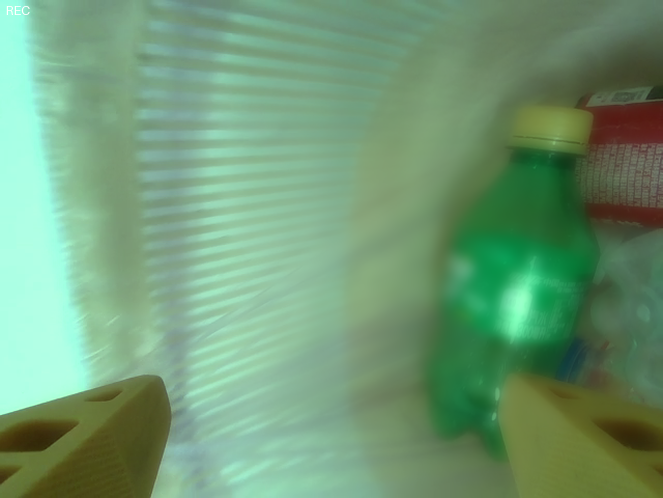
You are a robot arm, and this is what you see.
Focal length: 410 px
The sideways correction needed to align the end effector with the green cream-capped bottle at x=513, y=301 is 73 mm right.
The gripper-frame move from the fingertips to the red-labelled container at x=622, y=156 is 120 mm right, 32 mm up and 100 mm forward.
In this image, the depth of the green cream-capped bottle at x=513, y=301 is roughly 165 mm.
